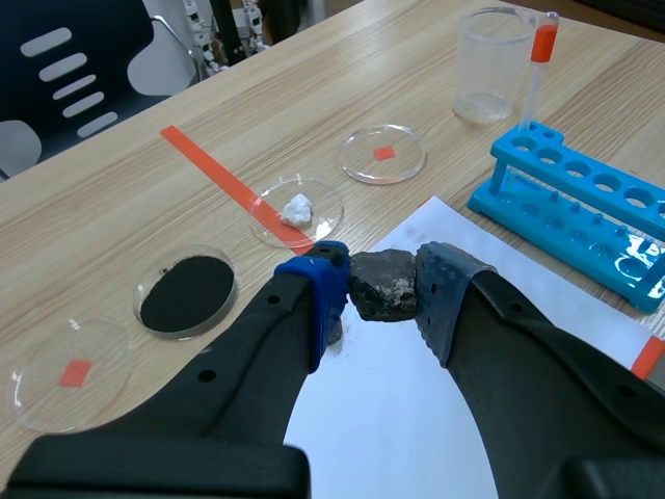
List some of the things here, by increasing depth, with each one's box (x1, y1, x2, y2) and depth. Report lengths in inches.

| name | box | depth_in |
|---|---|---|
| white paper sheet | [286, 198, 650, 499] | 10.8 |
| clear petri dish | [6, 318, 133, 434] | 12.5 |
| blue test tube rack | [468, 122, 665, 313] | 13.2 |
| clear petri dish | [133, 244, 237, 340] | 13.7 |
| black powder | [139, 256, 234, 333] | 13.8 |
| white chunk | [282, 193, 312, 228] | 15.1 |
| clear plastic cup | [453, 7, 537, 123] | 15.3 |
| clear petri dish | [250, 175, 344, 248] | 15.9 |
| clear petri dish | [337, 125, 427, 184] | 17.3 |
| black chair | [0, 0, 201, 161] | 38.7 |

